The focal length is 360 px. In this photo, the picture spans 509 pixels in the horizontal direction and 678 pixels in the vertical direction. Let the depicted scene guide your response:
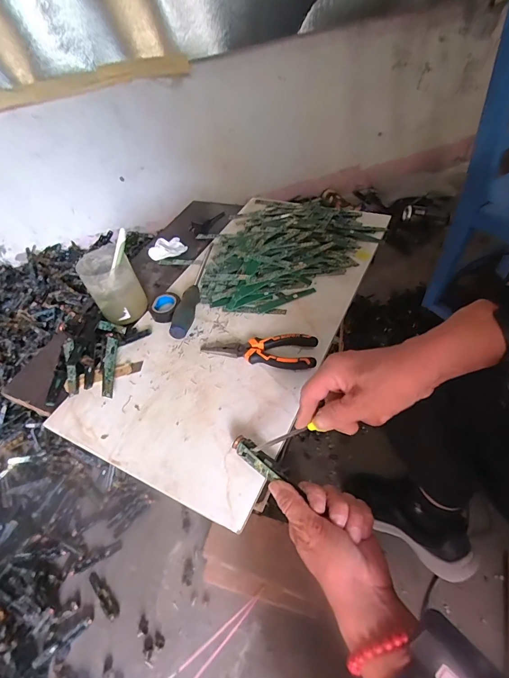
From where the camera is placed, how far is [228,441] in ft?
1.37

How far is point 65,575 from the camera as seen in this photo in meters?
0.73

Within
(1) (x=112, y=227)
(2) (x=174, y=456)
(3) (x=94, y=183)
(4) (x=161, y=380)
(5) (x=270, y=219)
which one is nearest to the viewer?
(2) (x=174, y=456)

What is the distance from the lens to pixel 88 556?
75.5cm

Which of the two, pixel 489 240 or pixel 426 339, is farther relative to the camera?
pixel 489 240

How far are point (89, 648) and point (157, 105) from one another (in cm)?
132.9

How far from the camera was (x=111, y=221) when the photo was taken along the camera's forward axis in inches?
52.37

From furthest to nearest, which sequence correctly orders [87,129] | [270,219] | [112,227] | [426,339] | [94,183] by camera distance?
[112,227] → [94,183] → [87,129] → [270,219] → [426,339]

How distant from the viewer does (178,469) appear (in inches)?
15.80

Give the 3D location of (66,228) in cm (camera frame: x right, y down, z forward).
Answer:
(-67.9, -40.1, 130.5)

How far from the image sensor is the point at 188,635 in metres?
0.66

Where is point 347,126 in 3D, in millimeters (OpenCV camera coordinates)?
(294, -669, 1135)

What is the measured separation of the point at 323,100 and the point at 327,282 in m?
0.76

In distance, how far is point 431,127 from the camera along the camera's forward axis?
1099 mm

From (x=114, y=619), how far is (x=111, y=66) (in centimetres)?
131.8

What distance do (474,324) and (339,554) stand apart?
0.716 feet

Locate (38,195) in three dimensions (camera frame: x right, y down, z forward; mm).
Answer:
(-721, -480, 1205)

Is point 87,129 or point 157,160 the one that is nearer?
point 87,129

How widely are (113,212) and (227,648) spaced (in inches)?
50.97

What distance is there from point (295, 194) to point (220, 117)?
0.36m

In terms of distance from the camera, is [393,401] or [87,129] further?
[87,129]

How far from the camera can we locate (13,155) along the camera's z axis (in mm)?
1109

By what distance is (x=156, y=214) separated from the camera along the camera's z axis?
136.0cm
